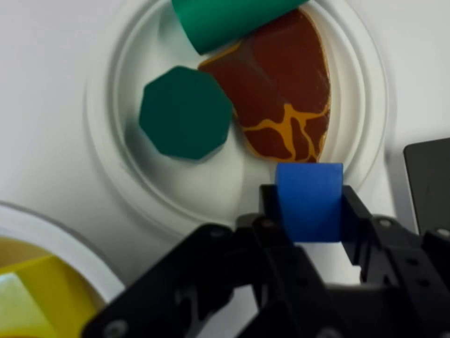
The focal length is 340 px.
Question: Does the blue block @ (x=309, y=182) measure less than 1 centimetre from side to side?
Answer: No

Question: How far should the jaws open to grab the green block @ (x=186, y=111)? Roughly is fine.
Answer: 4 centimetres

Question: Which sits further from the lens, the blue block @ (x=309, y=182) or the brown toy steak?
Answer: The brown toy steak

